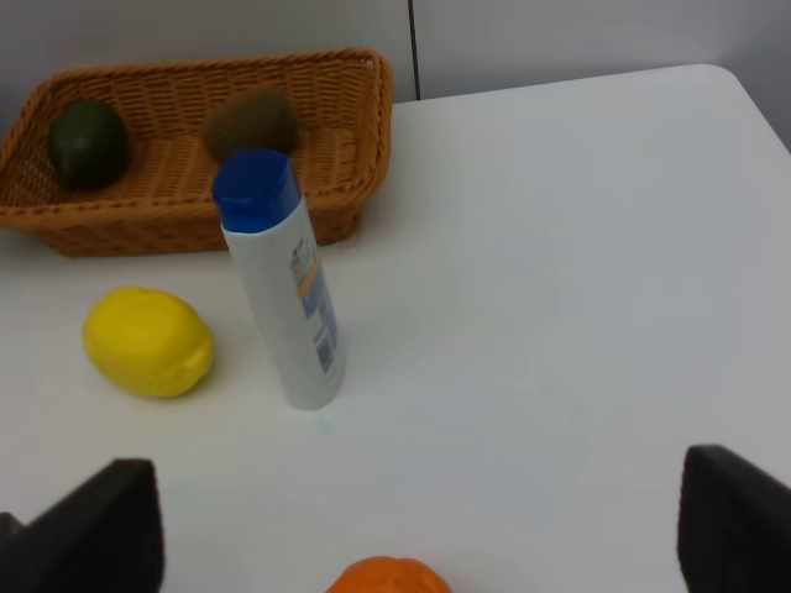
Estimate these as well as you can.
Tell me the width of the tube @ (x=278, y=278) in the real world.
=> About 1.7 inches across.
